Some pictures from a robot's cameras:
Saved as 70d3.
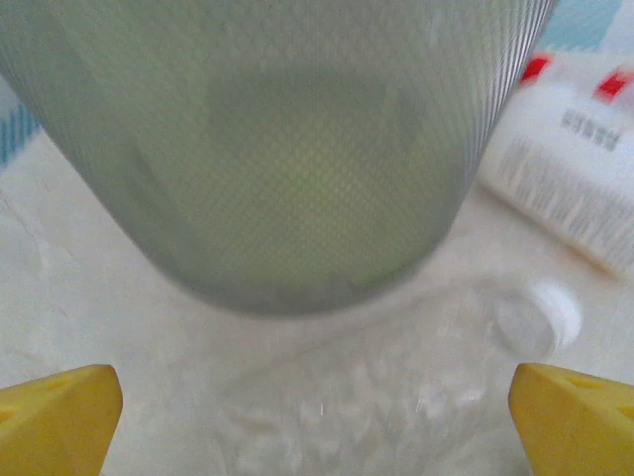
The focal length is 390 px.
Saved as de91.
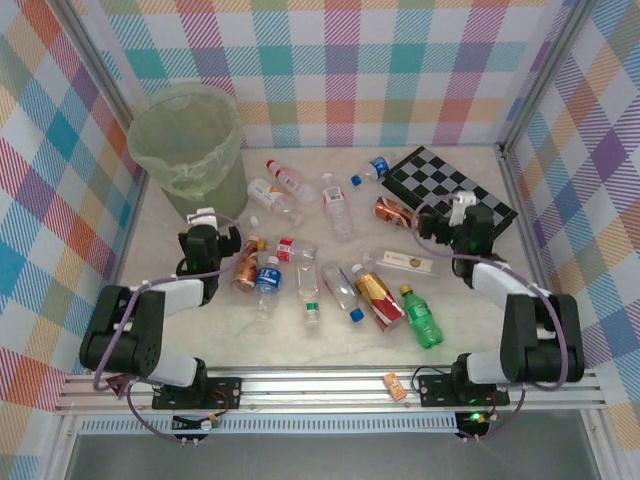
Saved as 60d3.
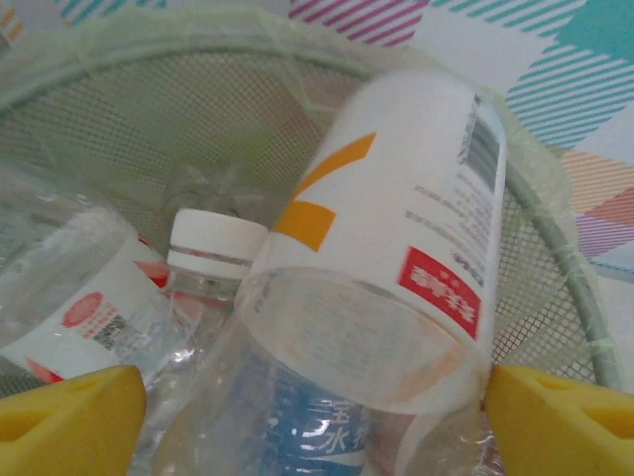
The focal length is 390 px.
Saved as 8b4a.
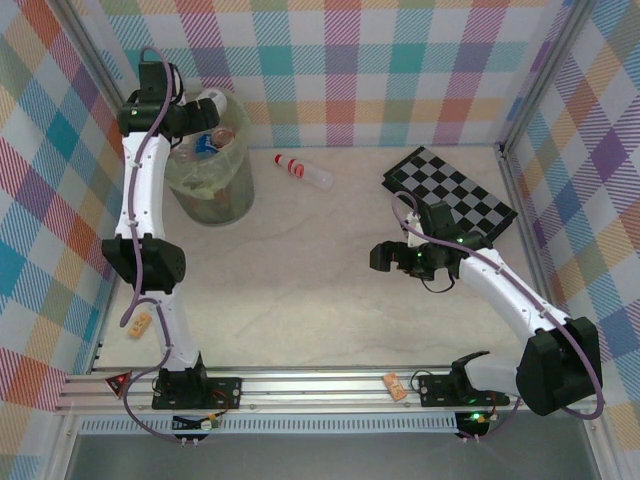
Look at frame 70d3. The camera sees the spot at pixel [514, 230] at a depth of 229 mm.
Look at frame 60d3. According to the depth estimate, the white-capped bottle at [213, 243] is 122 mm from the camera.
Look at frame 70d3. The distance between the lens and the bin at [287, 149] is 110 mm.
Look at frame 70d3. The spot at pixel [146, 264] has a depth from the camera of 224 mm.
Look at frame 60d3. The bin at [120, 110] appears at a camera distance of 158 mm.
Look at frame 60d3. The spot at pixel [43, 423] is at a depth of 64 mm.
